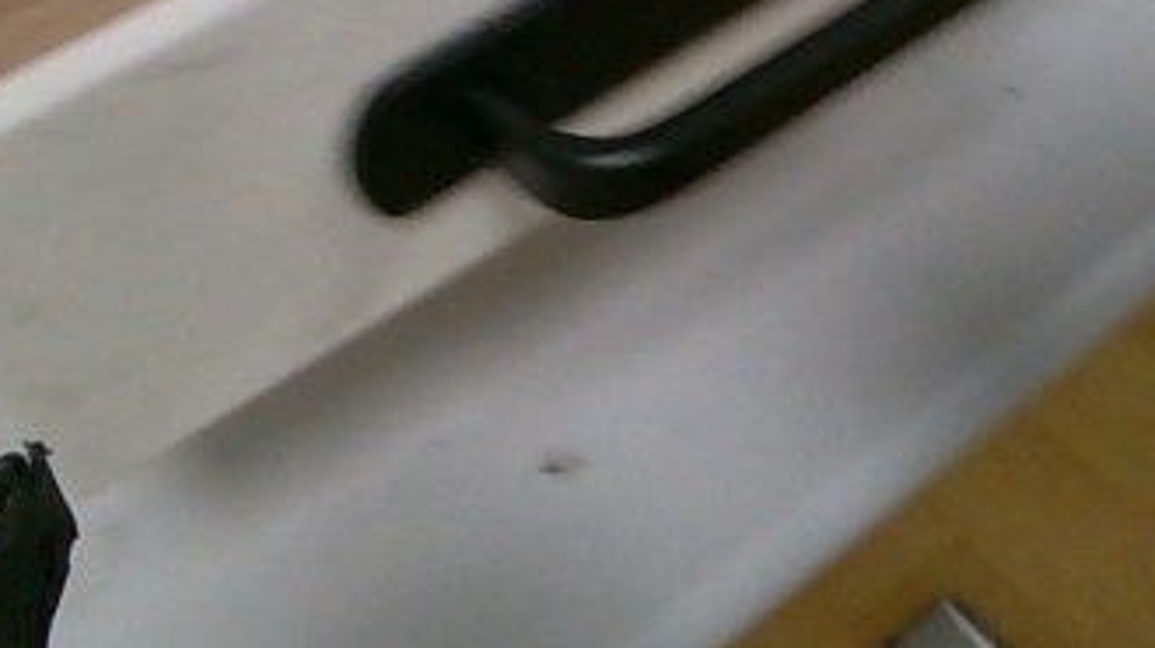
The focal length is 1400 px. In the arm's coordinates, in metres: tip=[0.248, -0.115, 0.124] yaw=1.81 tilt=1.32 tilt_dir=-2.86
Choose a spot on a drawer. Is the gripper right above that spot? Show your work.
Drawer: pixel (386, 99)
Where the gripper would land: below the image
Error right in the image: about -0.027 m
Error up in the image: about 0.094 m
Image right, in the arm's axes = (cos(yaw), sin(yaw)) = (cos(1.81), sin(1.81)) = (-0.237, 0.972)
Image up, in the arm's axes = (-sin(yaw), cos(yaw)) = (-0.972, -0.237)
Move = error right * image right + error up * image up = -0.027 * (-0.237, 0.972) + 0.094 * (-0.972, -0.237) = (-0.085, -0.049) m
Goal = tip + move = (0.248, -0.115) + (-0.085, -0.049) = (0.163, -0.164) m
Distance to move = sqrt((-0.085)^2 + (-0.049)^2) = 0.098 m
Lined up (within 0.02 m)? 0.098 >= 0.02, so no
